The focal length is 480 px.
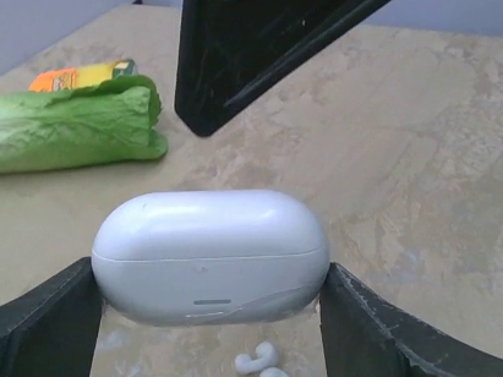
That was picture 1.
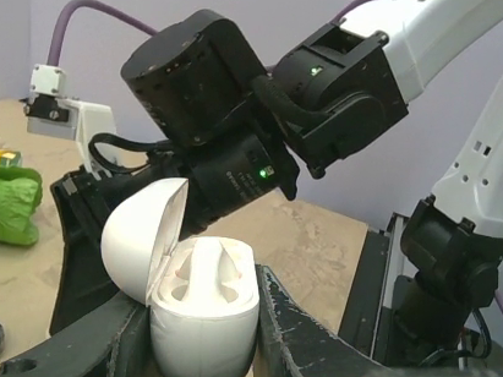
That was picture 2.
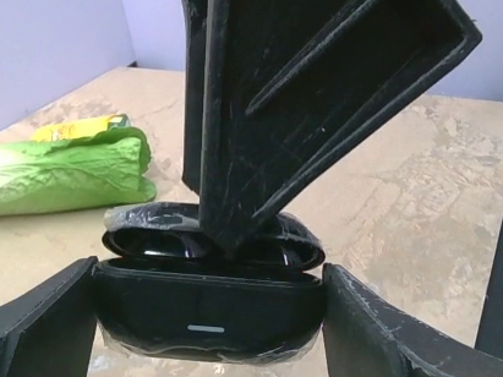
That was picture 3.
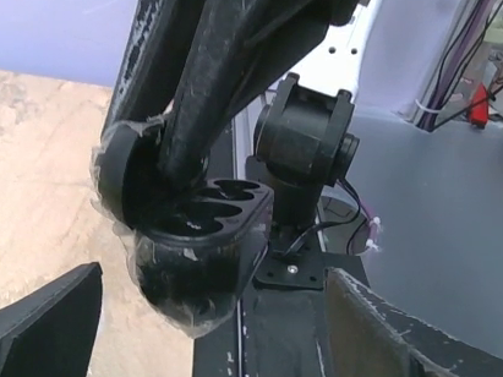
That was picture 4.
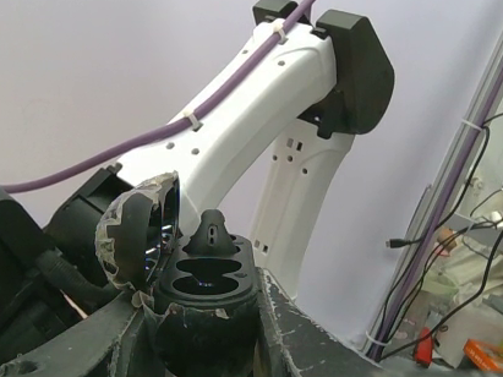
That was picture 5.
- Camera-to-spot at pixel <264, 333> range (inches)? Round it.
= 4
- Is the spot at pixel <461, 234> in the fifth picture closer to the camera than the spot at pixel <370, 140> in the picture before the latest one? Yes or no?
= No
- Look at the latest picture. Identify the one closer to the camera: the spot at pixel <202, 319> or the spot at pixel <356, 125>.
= spot at pixel <202, 319>
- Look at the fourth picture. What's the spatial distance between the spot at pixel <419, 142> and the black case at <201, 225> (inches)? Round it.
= 26
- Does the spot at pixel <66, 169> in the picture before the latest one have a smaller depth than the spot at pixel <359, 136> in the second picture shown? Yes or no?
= No
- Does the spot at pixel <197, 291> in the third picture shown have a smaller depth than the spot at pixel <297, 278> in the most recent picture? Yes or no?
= Yes
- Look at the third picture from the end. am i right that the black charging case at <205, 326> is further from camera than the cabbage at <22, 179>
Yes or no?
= No
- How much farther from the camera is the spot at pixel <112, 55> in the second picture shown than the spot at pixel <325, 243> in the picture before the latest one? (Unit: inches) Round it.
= 14
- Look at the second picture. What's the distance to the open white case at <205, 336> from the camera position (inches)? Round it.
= 4
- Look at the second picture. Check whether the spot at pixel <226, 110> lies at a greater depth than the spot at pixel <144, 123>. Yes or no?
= No
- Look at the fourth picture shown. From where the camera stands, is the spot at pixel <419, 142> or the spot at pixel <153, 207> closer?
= spot at pixel <153, 207>
